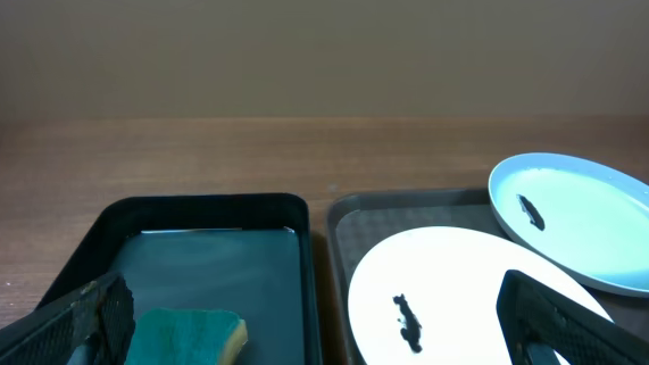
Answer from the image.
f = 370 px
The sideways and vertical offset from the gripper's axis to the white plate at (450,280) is 0.115 m to the right and 0.155 m down.
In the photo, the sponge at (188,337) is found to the left of the gripper.
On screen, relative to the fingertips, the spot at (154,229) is higher.
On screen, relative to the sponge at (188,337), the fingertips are higher.
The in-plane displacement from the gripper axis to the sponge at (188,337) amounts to 0.080 m to the left and 0.130 m down.
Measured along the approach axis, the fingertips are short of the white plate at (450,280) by 0.165 m.
